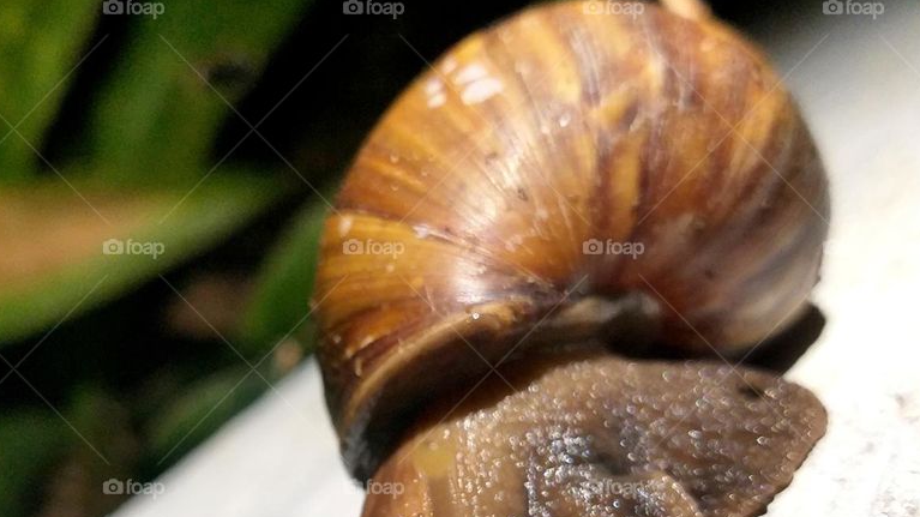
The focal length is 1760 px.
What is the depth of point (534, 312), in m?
0.111
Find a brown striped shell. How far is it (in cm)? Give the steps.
Location: (563, 208)
Opposite edges: (318, 318), (793, 106)
Size in the image = √((793 - 318)² + (318 - 106)²) = 520 px
True size ≈ 3.3 cm
Depth = focal length · true size / size in the image = 1760 · 3.3 / 520 = 11.2 cm
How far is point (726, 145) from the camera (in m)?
0.111
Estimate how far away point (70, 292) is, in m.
0.150
